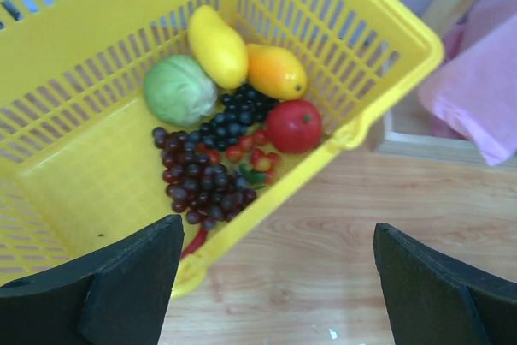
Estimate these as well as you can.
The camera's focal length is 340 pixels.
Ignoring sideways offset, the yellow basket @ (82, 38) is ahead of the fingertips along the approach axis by 280 mm.
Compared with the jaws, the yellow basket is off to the left.
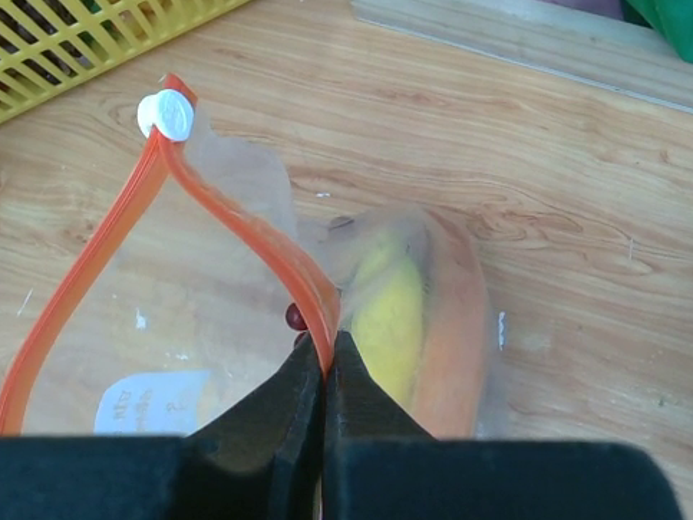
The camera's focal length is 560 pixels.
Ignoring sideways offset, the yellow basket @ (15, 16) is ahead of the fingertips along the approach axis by 265 mm.
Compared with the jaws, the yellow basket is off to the left.
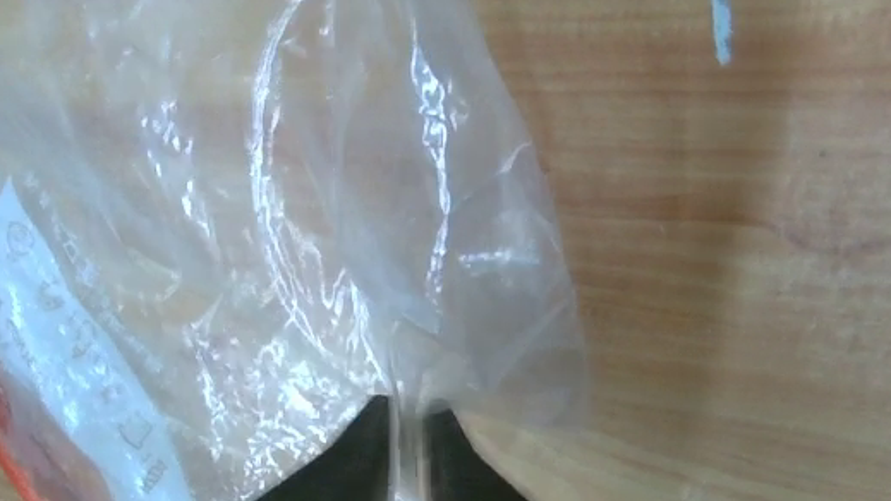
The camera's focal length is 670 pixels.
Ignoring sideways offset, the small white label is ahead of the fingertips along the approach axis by 63 mm.
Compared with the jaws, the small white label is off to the left.
